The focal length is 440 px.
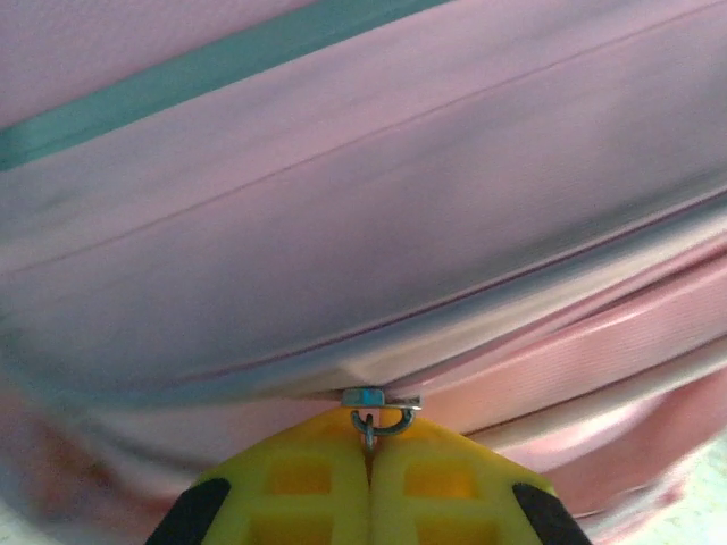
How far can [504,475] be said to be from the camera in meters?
0.064

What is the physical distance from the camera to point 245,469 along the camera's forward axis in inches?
2.60

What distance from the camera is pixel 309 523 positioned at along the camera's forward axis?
5.8cm

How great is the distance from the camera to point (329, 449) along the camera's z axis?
0.072 m

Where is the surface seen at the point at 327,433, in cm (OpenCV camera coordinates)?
(-0.6, 2.8, 7.8)

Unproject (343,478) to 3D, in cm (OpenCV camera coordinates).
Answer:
(-0.3, 3.0, 6.4)

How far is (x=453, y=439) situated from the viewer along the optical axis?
0.075 meters

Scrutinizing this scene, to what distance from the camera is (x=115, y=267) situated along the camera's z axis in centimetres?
10.1

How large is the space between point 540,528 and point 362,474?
2.5 centimetres

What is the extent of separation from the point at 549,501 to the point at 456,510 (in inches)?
0.50

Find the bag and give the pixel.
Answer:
(375,227)

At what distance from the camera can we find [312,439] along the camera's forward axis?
7.5cm

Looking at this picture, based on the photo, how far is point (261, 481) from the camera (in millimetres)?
63
